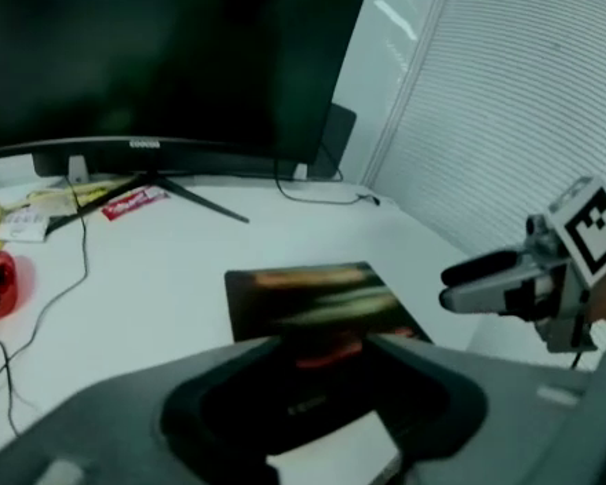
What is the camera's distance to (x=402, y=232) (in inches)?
21.04

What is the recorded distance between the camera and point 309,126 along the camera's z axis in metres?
0.364

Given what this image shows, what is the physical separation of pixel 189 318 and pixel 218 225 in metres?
0.177

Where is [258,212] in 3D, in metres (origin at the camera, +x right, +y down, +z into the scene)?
(-0.088, -0.058, 0.402)

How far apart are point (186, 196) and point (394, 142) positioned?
0.735 m

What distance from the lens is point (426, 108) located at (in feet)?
1.936

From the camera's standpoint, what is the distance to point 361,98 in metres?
0.580

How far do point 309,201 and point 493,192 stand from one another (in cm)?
55.6

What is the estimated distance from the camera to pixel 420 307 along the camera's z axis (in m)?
0.304

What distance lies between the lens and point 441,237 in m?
0.607

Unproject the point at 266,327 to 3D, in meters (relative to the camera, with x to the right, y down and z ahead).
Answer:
(-0.039, 0.090, 0.212)

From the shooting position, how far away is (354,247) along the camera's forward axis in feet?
1.315

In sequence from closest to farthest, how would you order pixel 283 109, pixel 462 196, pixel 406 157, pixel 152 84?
pixel 152 84
pixel 283 109
pixel 462 196
pixel 406 157

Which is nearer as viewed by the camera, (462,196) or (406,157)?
(462,196)

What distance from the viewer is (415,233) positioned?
559 millimetres

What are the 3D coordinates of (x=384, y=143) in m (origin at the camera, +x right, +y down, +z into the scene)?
(0.315, -0.382, 0.722)

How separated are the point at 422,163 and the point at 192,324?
0.787 meters

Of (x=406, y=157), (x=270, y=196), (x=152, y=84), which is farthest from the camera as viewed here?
(x=406, y=157)

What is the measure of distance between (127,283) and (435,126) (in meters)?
0.879

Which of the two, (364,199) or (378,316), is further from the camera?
(364,199)

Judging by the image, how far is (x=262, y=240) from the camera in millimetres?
336

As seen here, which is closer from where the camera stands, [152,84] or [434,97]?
[152,84]

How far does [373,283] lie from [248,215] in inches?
10.00
